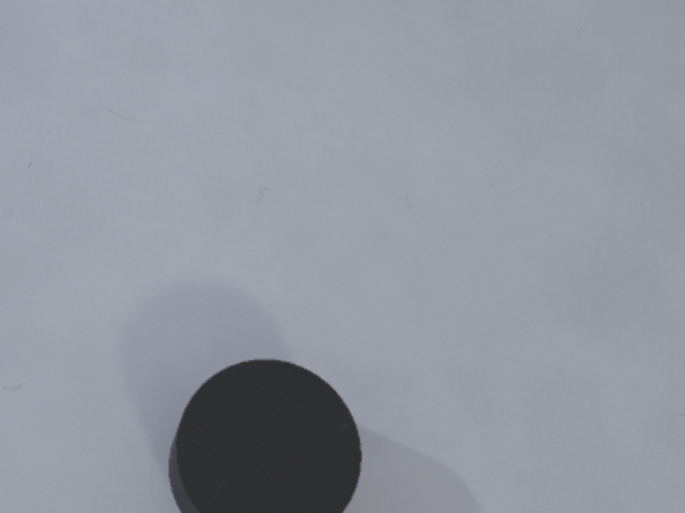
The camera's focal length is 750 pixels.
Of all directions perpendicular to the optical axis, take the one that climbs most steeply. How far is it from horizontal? About 33 deg
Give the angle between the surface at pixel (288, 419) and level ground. About 0 deg
